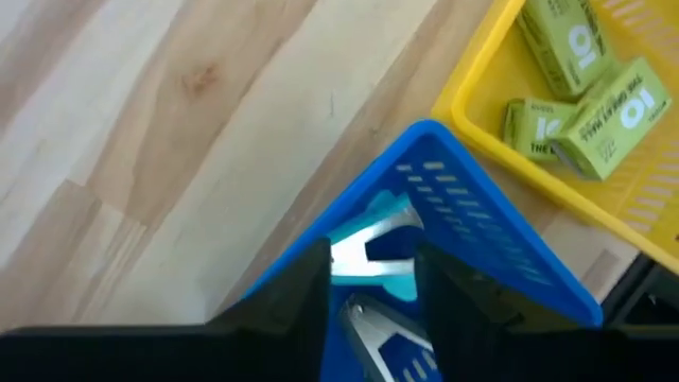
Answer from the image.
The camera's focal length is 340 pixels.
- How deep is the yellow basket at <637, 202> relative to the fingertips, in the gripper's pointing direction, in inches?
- 3.1 inches
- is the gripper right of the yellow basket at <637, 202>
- no
